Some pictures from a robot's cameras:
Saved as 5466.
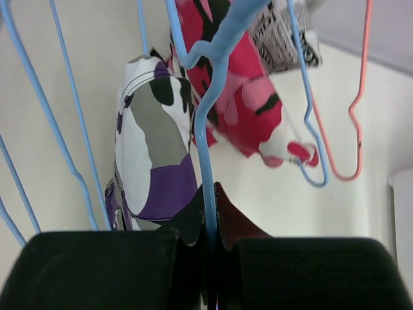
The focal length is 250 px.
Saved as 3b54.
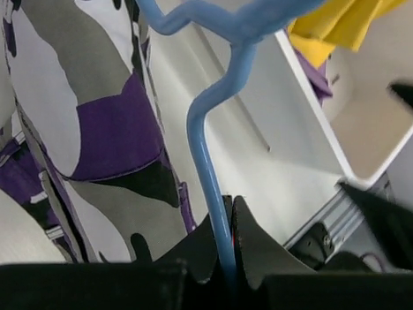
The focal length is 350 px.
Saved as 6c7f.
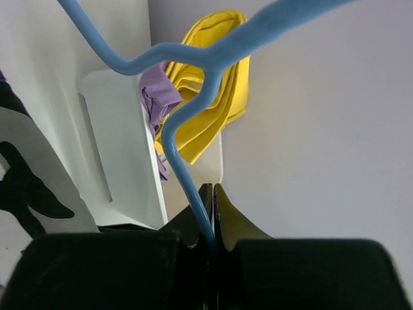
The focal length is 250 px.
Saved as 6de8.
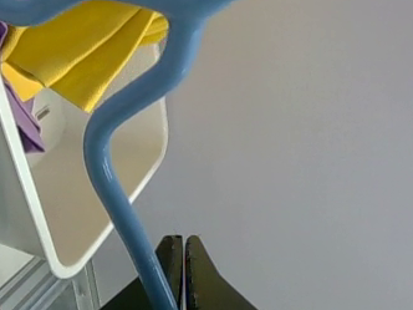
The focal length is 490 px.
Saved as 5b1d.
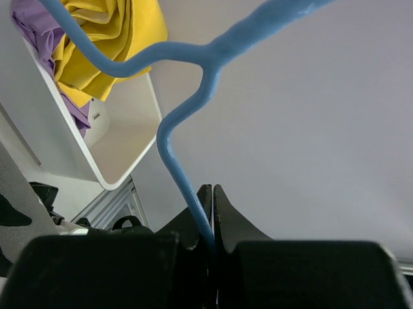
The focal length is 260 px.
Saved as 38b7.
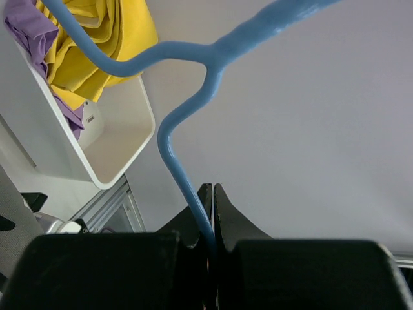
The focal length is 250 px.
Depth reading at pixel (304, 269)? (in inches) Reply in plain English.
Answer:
About 1.2 inches.
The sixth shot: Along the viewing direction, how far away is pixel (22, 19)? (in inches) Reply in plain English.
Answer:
12.1 inches, roughly.
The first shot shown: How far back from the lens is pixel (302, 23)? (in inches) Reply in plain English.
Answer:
Depth: 11.9 inches.
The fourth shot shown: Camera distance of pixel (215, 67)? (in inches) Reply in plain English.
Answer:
The depth is 23.5 inches.
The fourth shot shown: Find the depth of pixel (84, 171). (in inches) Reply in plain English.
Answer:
Depth: 23.5 inches.
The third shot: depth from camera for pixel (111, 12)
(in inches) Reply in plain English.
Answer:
19.5 inches.
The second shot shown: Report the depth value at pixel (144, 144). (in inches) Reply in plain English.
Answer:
Its depth is about 6.9 inches.
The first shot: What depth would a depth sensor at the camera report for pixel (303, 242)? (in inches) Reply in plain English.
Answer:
That's 1.3 inches.
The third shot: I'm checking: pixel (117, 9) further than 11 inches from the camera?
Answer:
Yes.
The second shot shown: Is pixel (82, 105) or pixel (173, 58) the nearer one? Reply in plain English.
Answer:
Going with pixel (82, 105).
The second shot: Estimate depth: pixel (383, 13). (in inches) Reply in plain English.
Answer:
Somewhere near 19.3 inches.
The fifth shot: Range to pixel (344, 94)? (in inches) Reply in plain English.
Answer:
It's about 20.9 inches away.
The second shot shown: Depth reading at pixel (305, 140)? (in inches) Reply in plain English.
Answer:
Looks like 16.9 inches.
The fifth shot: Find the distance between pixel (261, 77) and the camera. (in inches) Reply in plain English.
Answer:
I'd say 22.2 inches.
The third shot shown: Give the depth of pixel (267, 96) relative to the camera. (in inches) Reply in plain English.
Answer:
About 23.1 inches from the camera.
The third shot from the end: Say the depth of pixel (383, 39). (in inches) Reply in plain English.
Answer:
I'd say 20.7 inches.
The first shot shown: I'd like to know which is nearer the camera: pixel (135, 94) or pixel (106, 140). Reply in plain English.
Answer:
It's pixel (135, 94).
